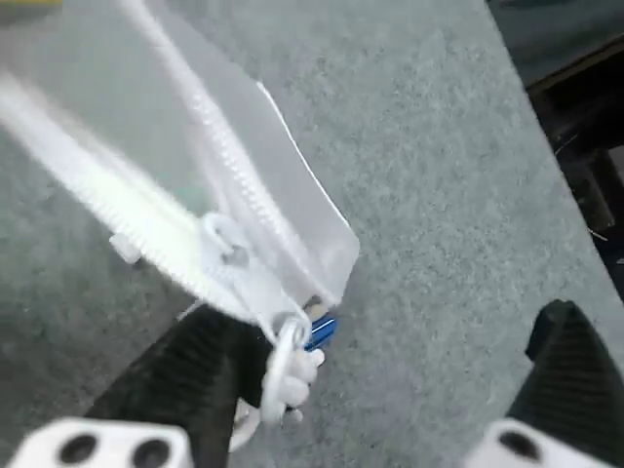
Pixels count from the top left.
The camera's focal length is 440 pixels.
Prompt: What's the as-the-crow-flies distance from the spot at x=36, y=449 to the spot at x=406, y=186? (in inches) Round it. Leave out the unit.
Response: 13

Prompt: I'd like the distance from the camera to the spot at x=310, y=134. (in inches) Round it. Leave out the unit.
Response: 13

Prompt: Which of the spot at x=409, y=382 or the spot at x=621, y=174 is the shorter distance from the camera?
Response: spot at x=409, y=382

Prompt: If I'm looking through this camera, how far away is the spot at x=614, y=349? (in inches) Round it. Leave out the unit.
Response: 17

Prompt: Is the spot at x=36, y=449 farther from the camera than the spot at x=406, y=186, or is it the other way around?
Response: spot at x=406, y=186

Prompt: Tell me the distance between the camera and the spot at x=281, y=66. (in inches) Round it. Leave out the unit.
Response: 13

